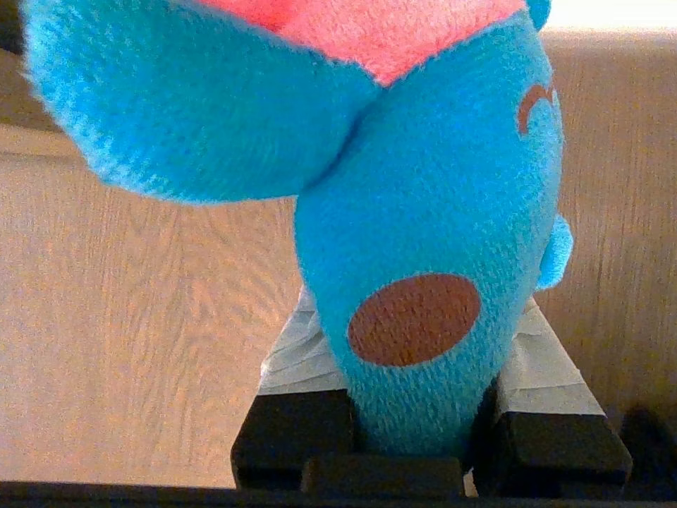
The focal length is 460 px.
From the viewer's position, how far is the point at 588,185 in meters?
0.55

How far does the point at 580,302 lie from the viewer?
1.877 feet

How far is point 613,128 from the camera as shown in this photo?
541mm

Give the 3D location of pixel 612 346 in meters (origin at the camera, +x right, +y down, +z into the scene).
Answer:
(0.360, 0.121, 0.577)

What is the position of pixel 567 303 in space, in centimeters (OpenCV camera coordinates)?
(29.6, 6.4, 57.3)

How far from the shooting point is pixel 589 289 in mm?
569

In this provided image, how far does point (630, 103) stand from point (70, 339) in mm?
778

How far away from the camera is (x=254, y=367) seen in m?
0.62

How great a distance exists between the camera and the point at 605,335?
576 millimetres

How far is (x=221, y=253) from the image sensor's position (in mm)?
599

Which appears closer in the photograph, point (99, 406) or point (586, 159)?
point (586, 159)

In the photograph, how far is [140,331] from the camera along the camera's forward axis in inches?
24.52

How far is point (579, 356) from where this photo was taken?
0.58 m

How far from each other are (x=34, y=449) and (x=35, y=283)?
24.0 centimetres

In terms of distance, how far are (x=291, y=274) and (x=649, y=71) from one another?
503 mm

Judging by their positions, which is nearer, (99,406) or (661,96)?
(661,96)

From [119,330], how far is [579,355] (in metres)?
0.61

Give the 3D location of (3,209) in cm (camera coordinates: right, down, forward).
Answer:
(-42.9, -5.6, 61.5)

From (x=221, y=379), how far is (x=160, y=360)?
3.35 inches

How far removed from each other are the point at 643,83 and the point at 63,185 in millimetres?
730

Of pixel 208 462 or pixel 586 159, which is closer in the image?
pixel 586 159
